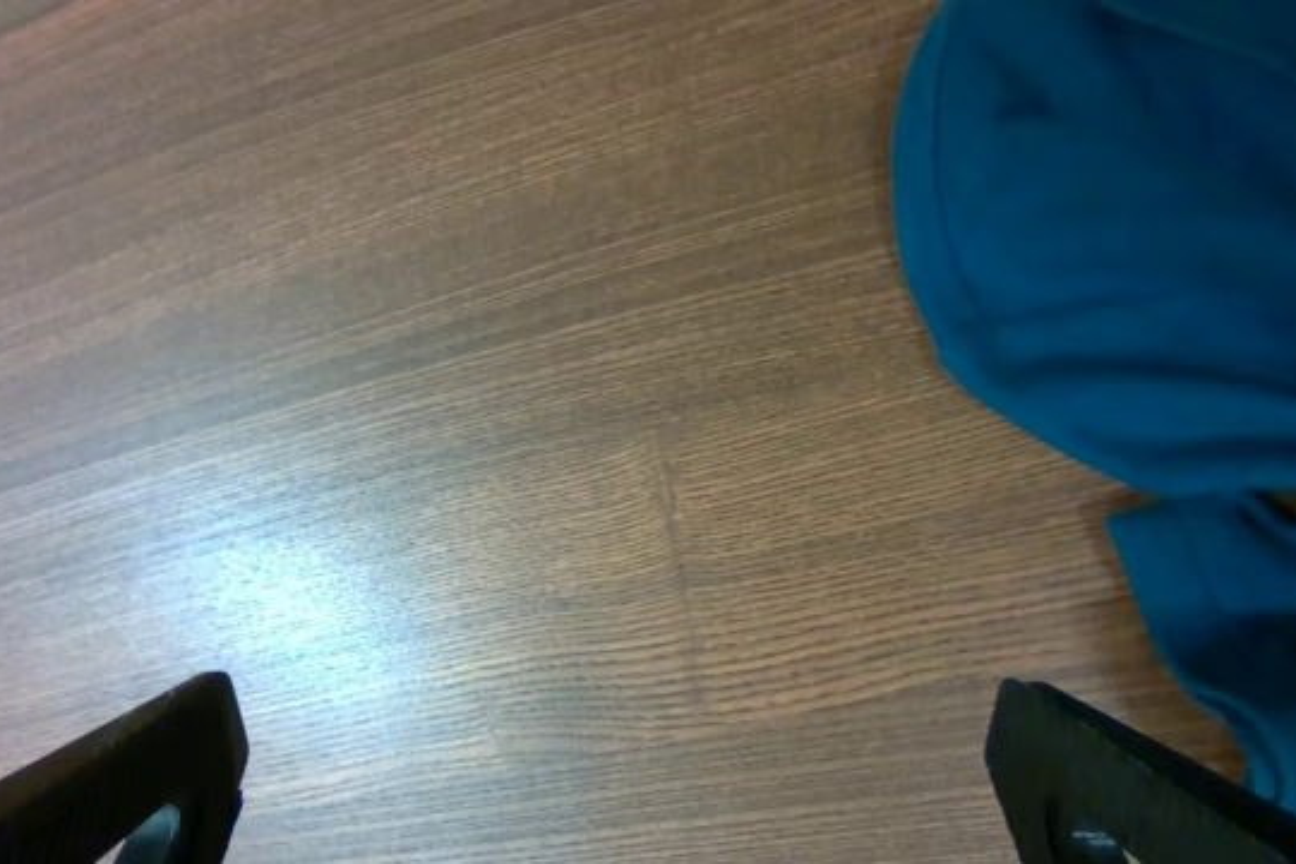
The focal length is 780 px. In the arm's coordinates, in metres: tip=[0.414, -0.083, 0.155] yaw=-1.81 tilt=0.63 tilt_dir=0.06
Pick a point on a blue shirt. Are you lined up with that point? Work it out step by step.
Blue shirt: at (1150, 154)
Going straight down, the gripper lands at: (742, 618)
Offset right in the picture ≈ 0.125 m
Offset up in the picture ≈ 0.138 m
Picture right, in the arm's axes = (cos(yaw), sin(yaw)) = (cos(-1.81), sin(-1.81)) = (-0.237, -0.972)
Picture up, in the arm's axes = (-sin(yaw), cos(yaw)) = (0.972, -0.237)
Move = offset right · picture right + offset up · picture up = 0.125 · (-0.237, -0.972) + 0.138 · (0.972, -0.237) = (0.105, -0.154) m
Goal = tip + move = (0.414, -0.083) + (0.105, -0.154) = (0.519, -0.237) m
Distance to move = √(0.105² + (-0.154)²) = 0.186 m
Lined up (within 0.02 m)? 0.186 ≥ 0.02, so no
